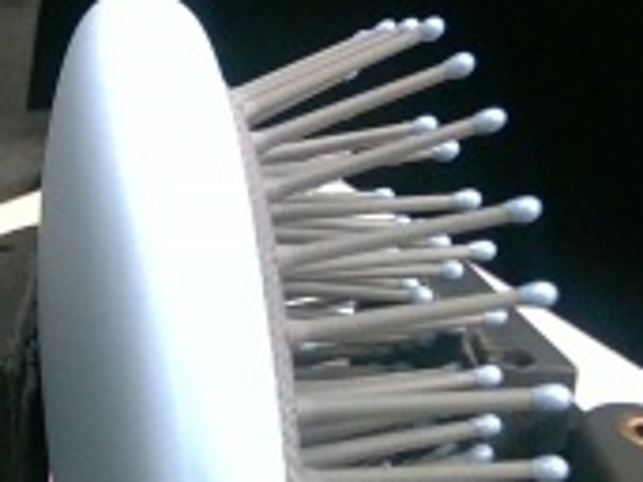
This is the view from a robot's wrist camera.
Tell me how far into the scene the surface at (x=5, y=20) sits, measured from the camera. 217.5 cm.
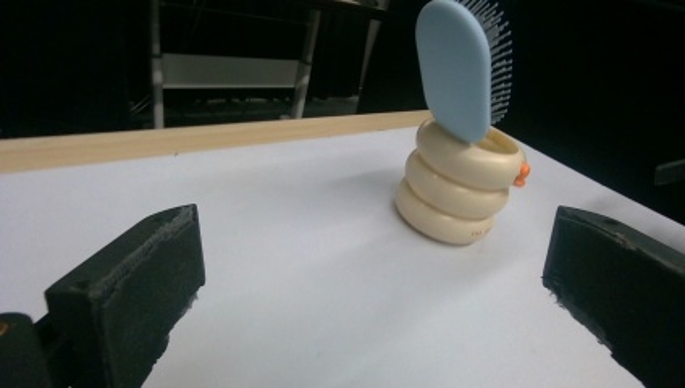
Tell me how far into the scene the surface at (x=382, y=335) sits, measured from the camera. 24.0 cm.
